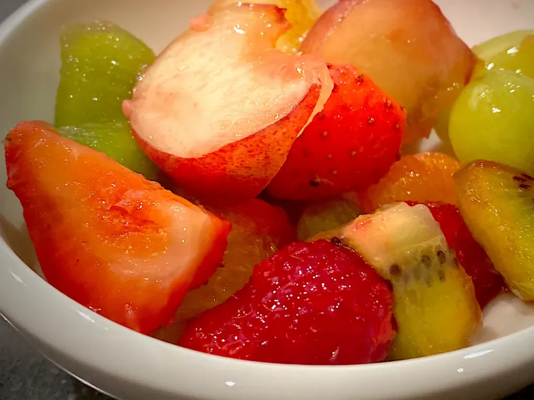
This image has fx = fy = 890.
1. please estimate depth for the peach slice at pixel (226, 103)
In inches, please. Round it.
approximately 6 inches
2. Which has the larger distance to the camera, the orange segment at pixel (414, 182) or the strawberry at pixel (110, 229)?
the orange segment
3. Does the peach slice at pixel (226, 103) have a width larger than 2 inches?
nope
